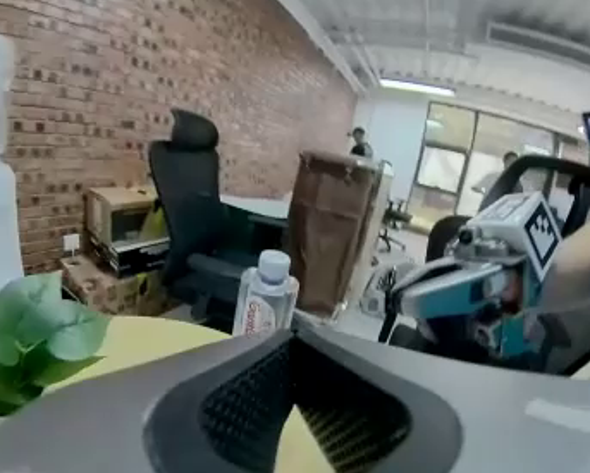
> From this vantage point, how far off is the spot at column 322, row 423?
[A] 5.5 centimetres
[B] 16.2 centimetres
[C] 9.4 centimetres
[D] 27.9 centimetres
[C] 9.4 centimetres
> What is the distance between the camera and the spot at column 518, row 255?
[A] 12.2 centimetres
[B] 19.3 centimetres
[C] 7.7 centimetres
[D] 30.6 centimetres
[B] 19.3 centimetres
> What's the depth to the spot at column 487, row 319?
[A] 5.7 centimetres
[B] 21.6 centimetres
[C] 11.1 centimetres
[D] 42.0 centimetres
[B] 21.6 centimetres
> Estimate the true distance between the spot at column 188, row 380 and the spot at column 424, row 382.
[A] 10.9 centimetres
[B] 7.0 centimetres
[B] 7.0 centimetres
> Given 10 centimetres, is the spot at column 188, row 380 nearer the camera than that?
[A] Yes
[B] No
[A] Yes
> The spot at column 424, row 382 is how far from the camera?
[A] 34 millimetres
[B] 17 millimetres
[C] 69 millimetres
[C] 69 millimetres
